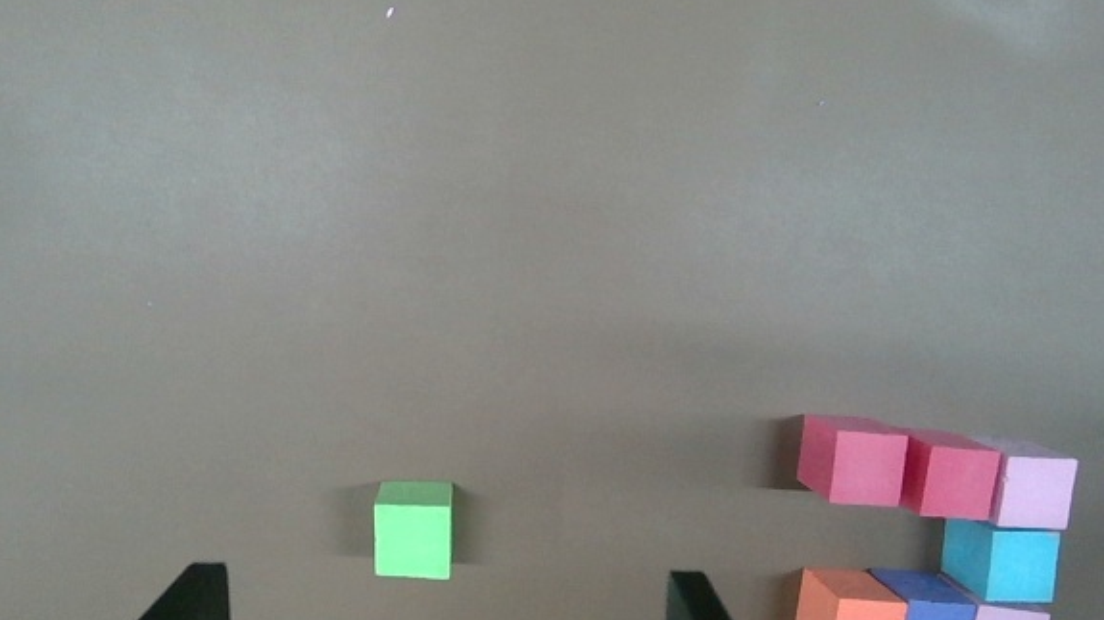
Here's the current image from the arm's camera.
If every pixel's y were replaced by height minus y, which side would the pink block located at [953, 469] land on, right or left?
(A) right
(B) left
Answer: A
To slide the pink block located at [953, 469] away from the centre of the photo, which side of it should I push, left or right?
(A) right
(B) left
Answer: B
